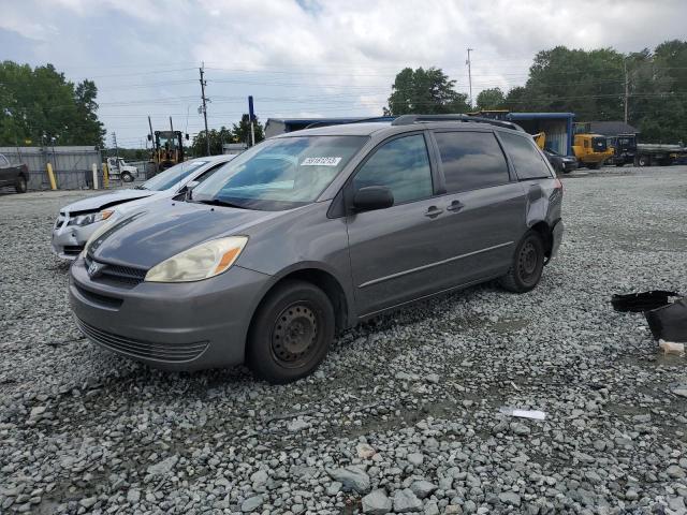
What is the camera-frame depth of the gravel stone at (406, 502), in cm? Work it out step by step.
Edge pixels: (392, 503), (422, 503)
True size across the view ≈ 13.5 cm
Apparent size = 422 - 392 = 30 px
Focal length ≈ 530 px
Depth = focal length · true size / apparent size = 530 · 13.5 / 30 = 238.5 cm
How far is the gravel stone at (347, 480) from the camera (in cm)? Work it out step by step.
Edge pixels: (326, 471), (371, 483)
True size across the view ≈ 22.7 cm
Apparent size = √((371 - 326)² + (483 - 471)²) = 47 px
Depth = focal length · true size / apparent size = 530 · 22.7 / 47 = 256.0 cm
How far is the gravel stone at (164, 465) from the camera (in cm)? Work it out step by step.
Edge pixels: (147, 472), (178, 456)
True size across the view ≈ 17.8 cm
Apparent size = √((178 - 147)² + (472 - 456)²) = 35 px
Depth = focal length · true size / apparent size = 530 · 17.8 / 35 = 269.5 cm
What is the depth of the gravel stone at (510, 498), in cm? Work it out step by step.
Edge pixels: (498, 495), (520, 500)
True size across the view ≈ 10.4 cm
Apparent size = √((520 - 498)² + (500 - 495)²) = 23 px
Depth = focal length · true size / apparent size = 530 · 10.4 / 23 = 239.7 cm
